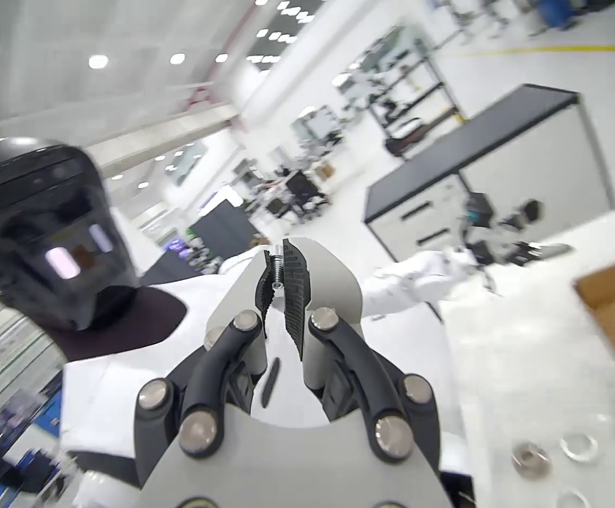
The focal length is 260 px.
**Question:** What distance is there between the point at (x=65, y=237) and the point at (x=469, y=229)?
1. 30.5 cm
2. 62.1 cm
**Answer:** 2

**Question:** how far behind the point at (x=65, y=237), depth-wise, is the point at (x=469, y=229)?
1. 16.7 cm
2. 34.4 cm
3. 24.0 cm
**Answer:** 3

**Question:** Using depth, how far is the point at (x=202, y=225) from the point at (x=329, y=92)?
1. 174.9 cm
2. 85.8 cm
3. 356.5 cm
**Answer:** 3

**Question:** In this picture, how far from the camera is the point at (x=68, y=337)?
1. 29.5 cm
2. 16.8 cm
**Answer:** 1

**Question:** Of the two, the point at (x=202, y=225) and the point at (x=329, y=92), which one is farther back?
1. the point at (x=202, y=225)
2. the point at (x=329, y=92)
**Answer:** 2

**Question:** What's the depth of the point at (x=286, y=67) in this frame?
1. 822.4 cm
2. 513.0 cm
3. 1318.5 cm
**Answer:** 2

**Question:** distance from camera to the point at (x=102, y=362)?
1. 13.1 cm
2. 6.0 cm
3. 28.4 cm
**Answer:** 3

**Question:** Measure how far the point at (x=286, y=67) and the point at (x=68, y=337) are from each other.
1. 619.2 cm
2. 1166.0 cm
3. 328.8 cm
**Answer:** 1

